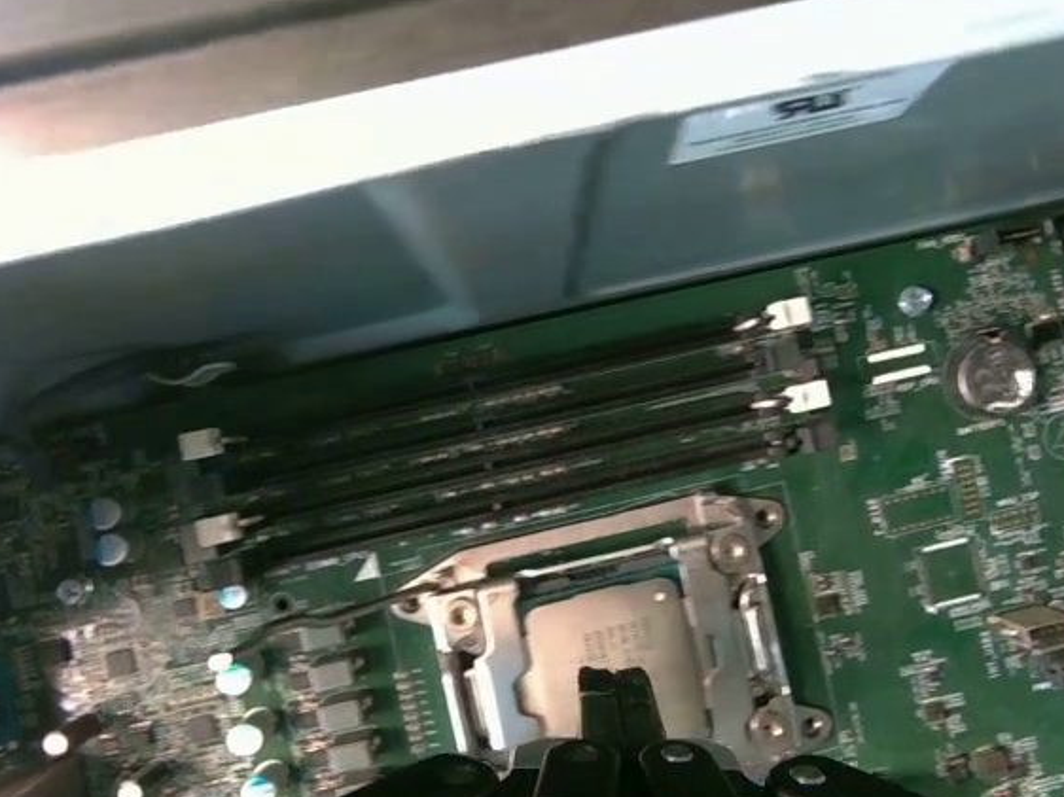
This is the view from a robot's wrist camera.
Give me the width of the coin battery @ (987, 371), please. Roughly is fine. About 0.02 m.
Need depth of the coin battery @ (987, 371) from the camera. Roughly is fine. Depth: 0.19 m.
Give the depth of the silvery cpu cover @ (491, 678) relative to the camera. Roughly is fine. Close to 0.18 m.
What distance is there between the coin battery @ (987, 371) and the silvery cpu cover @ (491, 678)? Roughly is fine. Roughly 0.15 m in a straight line.
